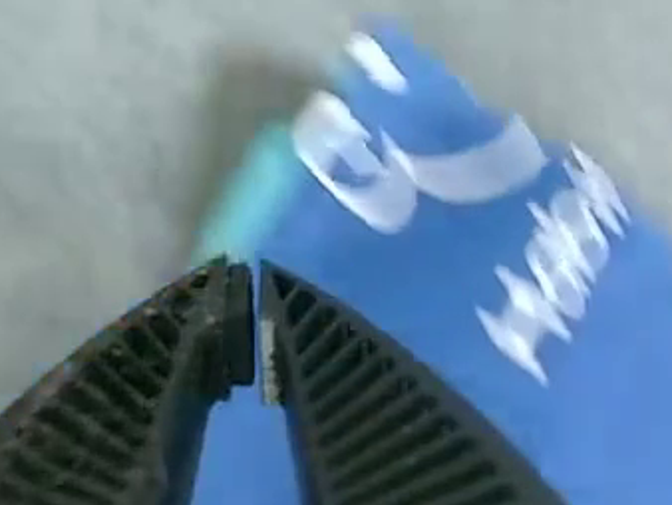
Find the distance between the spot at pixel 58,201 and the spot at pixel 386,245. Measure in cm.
10.9 cm
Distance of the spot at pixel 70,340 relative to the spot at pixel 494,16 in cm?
20.3 cm
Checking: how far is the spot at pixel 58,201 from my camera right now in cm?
28.4 cm
